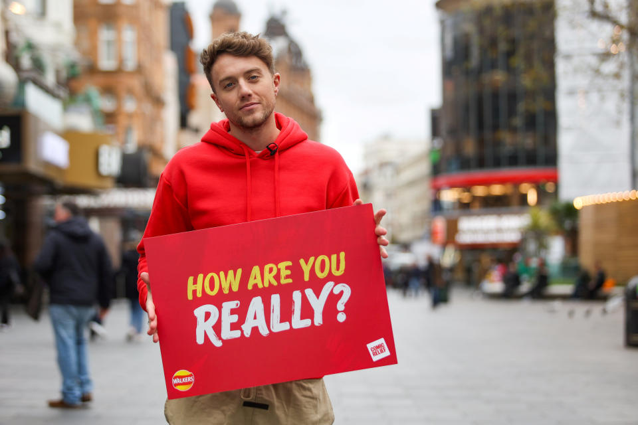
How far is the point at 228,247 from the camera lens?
299cm

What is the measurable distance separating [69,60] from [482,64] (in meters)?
40.3

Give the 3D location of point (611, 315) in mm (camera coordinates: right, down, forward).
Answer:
(7953, 2796, 21922)

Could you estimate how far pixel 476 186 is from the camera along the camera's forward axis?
193 ft

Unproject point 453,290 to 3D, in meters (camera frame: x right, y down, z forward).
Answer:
(8.48, 4.92, 50.72)

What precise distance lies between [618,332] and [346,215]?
15.0m

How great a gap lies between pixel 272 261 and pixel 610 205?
28.5 metres

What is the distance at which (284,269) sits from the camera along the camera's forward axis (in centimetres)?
303

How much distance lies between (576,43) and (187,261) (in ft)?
141

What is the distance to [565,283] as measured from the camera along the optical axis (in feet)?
110

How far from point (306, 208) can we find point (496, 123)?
57.4m

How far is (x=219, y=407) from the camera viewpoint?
2.99 m

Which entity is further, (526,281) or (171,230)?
(526,281)

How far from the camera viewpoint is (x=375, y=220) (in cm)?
302

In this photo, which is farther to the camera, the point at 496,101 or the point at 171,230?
the point at 496,101

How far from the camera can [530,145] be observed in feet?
188

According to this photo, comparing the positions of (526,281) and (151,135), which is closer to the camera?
(526,281)

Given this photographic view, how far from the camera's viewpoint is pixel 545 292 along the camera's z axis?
3162cm

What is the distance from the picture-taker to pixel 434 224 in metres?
60.2

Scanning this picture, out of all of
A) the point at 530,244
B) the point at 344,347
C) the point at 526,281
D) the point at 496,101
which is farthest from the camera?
the point at 496,101

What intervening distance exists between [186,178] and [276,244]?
432 mm

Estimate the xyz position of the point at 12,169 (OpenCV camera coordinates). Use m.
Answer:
(-6.61, -0.92, 17.36)

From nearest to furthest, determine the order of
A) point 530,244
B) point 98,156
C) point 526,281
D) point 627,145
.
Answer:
point 98,156 < point 526,281 < point 530,244 < point 627,145
